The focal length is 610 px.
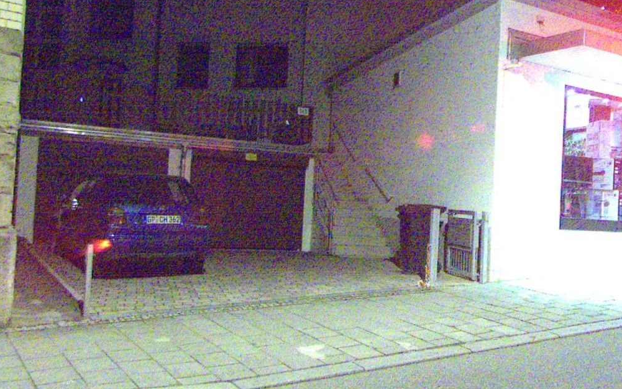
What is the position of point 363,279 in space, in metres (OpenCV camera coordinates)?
(0.71, 1.12, 8.44)

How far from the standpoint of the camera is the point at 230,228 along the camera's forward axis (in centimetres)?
1322

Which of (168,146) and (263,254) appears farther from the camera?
(168,146)

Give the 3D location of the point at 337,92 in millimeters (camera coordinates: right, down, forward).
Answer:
(687, -2565, 16048)

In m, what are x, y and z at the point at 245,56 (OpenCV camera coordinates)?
(-2.16, -4.34, 19.81)

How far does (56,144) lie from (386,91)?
22.1 ft

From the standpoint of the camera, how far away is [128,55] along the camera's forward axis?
18.9m

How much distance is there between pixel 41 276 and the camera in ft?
25.4

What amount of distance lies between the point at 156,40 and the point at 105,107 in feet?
24.8

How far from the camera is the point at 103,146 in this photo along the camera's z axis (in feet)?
40.1

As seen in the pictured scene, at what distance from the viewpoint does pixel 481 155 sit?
30.3 feet

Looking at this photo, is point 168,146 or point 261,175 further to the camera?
point 261,175

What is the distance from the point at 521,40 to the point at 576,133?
13.8 feet

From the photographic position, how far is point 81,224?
321 inches

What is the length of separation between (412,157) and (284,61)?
25.7 ft

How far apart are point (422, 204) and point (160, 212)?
165 inches

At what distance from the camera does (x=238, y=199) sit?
43.6 ft

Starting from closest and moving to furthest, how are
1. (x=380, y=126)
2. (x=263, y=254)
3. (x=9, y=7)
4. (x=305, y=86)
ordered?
(x=9, y=7) → (x=263, y=254) → (x=380, y=126) → (x=305, y=86)

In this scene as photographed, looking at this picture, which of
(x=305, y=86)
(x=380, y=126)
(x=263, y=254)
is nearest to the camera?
(x=263, y=254)

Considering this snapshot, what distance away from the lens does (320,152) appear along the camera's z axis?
53.1 feet

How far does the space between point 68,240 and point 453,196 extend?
6.09 m

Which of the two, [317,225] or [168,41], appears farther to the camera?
[168,41]

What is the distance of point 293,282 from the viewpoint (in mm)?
8136
